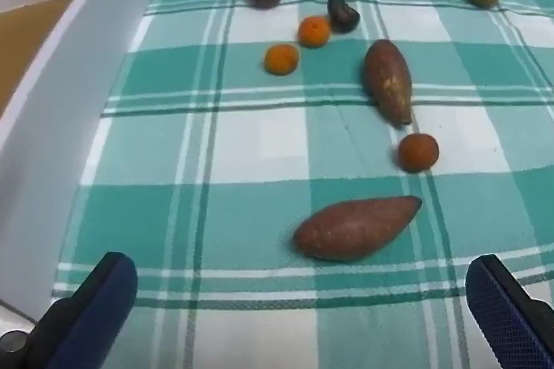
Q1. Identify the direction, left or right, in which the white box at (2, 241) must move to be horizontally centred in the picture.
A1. Right.

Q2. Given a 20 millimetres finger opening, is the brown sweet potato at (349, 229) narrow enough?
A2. No.

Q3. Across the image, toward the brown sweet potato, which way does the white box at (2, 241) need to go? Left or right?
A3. Right.

